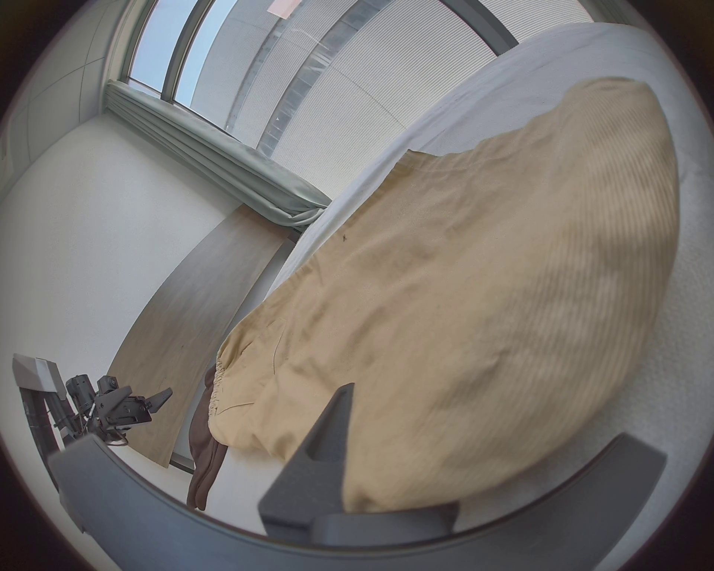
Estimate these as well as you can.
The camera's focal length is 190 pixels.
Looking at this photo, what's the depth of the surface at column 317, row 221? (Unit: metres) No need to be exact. 1.09 metres
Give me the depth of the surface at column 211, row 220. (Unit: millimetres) 980 millimetres
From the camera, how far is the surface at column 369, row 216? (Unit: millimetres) 193 millimetres
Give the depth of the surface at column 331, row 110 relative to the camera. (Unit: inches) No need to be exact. 32 inches
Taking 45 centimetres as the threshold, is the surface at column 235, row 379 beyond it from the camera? Nope
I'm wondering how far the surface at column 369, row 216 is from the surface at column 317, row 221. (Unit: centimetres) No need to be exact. 98 centimetres
